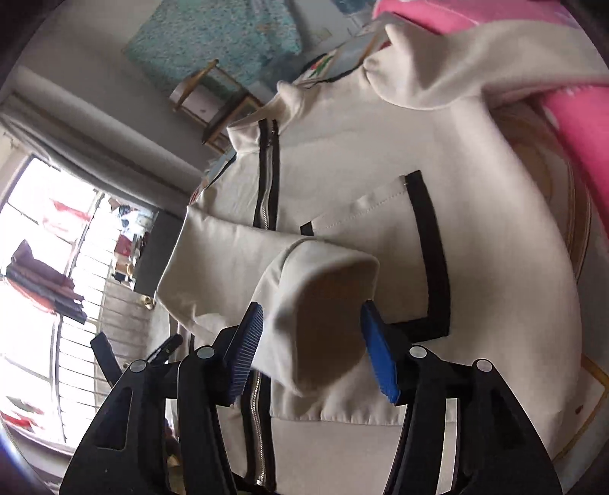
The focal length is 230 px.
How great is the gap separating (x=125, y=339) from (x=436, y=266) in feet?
9.057

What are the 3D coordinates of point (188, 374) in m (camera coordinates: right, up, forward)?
(-0.040, -0.041, 0.061)

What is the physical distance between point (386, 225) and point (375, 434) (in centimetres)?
13.3

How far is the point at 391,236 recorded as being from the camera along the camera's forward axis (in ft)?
0.482

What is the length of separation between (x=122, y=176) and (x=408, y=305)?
1.763m

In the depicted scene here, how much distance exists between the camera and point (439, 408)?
0.157ft

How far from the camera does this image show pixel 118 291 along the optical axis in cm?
179.7

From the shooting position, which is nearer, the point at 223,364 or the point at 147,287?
the point at 223,364

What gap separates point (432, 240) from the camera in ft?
0.414

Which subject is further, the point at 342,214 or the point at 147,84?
the point at 147,84

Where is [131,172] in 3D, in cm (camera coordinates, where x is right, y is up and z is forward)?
(-127.5, 56.2, 123.0)

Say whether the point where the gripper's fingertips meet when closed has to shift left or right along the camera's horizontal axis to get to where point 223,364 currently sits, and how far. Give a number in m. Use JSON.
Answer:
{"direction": "left", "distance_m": 0.033}

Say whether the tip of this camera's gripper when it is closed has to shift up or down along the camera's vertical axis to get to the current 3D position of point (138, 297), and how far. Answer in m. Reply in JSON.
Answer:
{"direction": "down", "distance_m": 0.452}

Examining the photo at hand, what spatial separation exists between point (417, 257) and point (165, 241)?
153.0 centimetres

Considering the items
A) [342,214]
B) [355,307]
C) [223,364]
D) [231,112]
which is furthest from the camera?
[231,112]

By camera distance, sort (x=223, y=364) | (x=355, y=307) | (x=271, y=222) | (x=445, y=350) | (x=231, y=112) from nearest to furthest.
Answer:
1. (x=223, y=364)
2. (x=445, y=350)
3. (x=355, y=307)
4. (x=271, y=222)
5. (x=231, y=112)

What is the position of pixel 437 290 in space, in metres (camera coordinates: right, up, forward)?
(0.071, -0.022, 0.116)

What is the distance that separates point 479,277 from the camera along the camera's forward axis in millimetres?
98

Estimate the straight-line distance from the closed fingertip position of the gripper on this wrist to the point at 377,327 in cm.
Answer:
4.6

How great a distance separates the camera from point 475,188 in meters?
0.108

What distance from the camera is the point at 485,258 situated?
0.098 metres

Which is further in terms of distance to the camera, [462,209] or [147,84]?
[147,84]

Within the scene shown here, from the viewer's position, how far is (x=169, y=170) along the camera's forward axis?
1.465 metres

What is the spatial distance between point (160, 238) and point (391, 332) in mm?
1539

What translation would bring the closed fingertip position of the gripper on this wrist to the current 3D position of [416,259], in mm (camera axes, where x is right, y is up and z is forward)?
(62, 32, 2)

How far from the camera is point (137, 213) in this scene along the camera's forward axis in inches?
48.71

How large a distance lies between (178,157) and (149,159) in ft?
0.817
